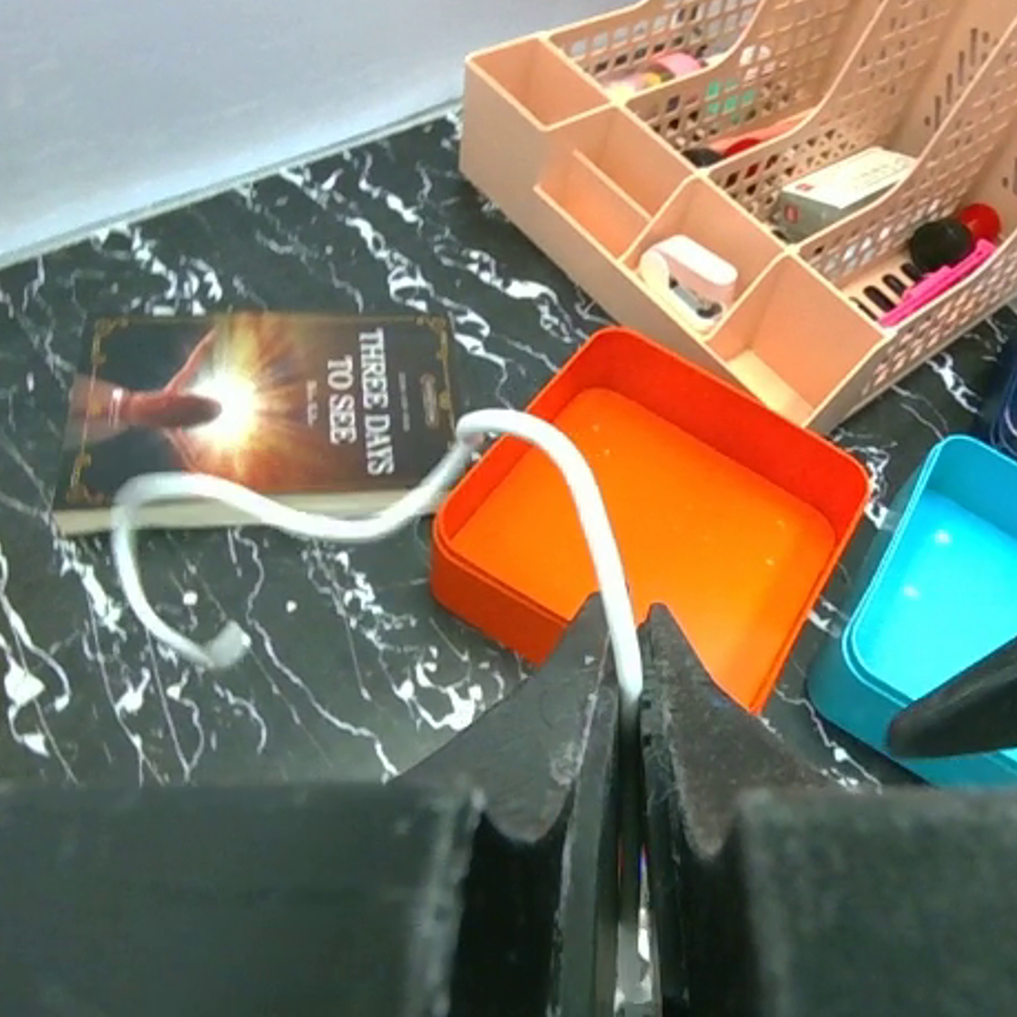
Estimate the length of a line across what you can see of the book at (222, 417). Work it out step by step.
Real size ≈ 20.2 cm
Edges: (68, 427), (453, 403)
Size in pixels = √((453 − 68)² + (427 − 403)²) = 386 px
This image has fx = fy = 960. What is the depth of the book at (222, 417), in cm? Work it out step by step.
Distance from the camera = focal length × real size ÷ size in pixels = 960 × 20.2 ÷ 386 = 50.2 cm
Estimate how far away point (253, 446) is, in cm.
51.7
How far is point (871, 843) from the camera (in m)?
0.032
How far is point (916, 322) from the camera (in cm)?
59.8
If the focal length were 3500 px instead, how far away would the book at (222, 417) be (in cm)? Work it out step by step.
Distance from the camera = focal length × real size ÷ size in pixels = 3500 × 20.2 ÷ 386 = 183.2 cm
